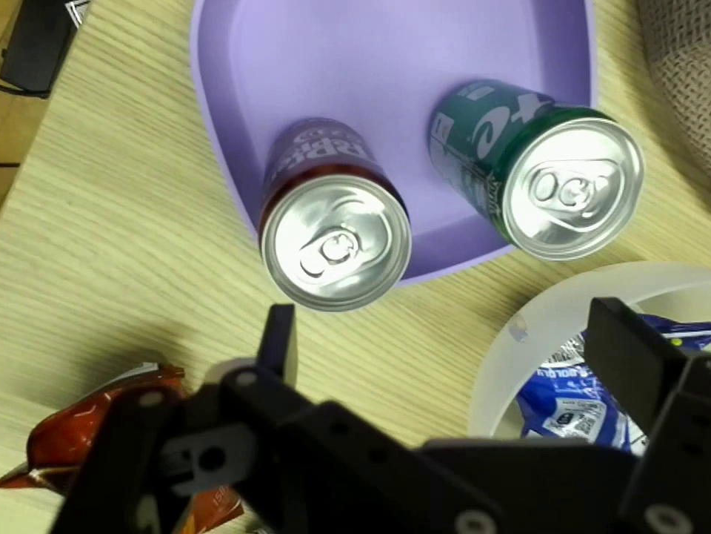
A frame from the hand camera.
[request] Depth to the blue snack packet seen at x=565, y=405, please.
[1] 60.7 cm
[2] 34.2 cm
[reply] [2] 34.2 cm
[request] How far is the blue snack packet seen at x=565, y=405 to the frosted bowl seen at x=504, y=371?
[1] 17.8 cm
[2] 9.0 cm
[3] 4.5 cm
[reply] [2] 9.0 cm
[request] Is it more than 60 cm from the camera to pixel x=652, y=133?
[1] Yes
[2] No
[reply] [2] No
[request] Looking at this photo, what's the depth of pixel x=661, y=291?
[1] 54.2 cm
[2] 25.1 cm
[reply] [2] 25.1 cm
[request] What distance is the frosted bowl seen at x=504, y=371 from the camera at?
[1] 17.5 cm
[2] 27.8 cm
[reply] [2] 27.8 cm
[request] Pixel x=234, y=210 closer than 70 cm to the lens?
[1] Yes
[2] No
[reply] [1] Yes
